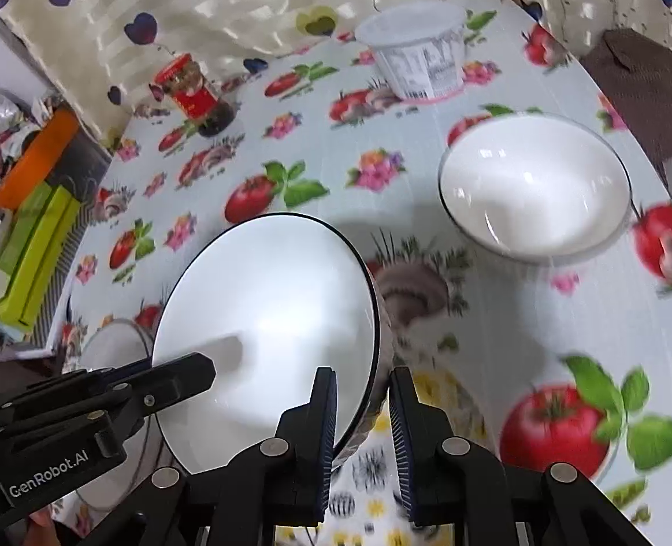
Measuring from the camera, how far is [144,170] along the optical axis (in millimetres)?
575

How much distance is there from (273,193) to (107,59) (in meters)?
0.53

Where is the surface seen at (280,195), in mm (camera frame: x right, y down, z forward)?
(-57, -80, 355)

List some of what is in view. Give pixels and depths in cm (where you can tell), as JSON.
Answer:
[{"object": "brown cloth", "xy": [670, 108]}, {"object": "upturned white tub", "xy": [419, 50], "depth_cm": 27.8}, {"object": "red-lidded jar", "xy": [190, 93], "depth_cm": 43.6}]

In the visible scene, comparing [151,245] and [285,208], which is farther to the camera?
[151,245]

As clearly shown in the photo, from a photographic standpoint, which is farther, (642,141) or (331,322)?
(642,141)

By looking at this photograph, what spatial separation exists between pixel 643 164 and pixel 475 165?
0.15 m

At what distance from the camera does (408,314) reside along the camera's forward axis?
23.7 centimetres

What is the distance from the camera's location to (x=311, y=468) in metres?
0.07

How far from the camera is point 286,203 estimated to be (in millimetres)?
344

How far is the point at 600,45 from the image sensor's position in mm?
382

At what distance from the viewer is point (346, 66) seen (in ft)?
1.49

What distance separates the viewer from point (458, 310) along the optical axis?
0.22 metres

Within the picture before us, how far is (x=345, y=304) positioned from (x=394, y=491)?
118mm

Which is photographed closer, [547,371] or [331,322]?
[331,322]

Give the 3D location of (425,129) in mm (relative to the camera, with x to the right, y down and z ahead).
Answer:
(86, -140, 319)

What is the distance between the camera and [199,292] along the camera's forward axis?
169mm

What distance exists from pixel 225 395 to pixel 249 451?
0.10 m
